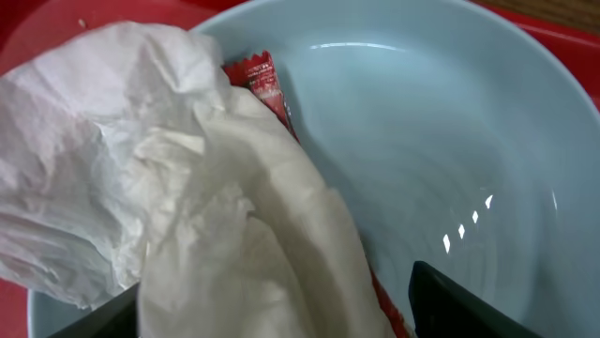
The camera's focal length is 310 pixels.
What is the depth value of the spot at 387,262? Approximately 11.1 cm
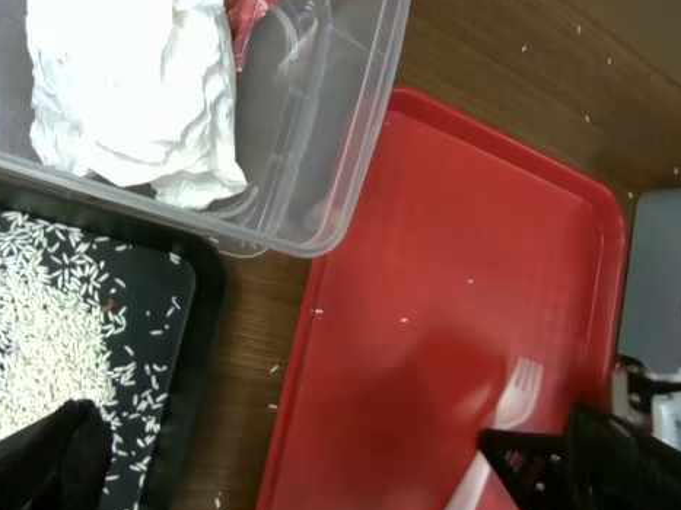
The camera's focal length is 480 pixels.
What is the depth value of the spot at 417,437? Approximately 34.4 cm
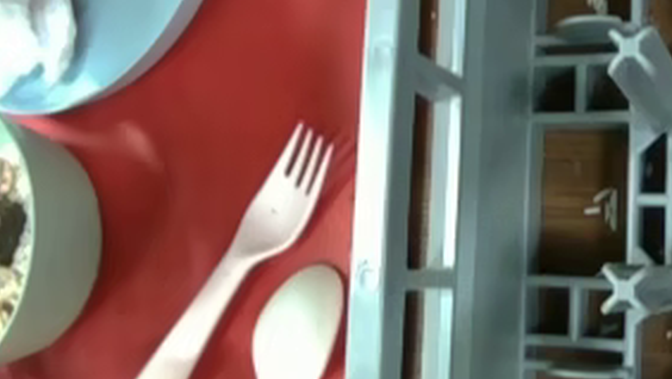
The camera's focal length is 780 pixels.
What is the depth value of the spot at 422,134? Approximately 20.8 cm
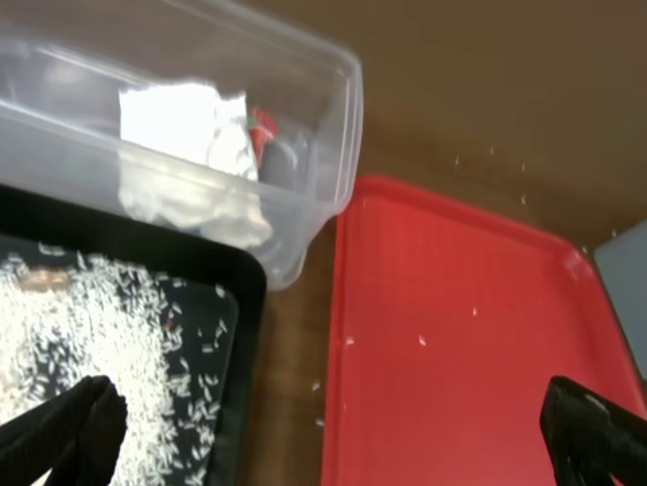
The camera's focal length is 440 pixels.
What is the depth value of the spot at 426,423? Approximately 30.8 cm
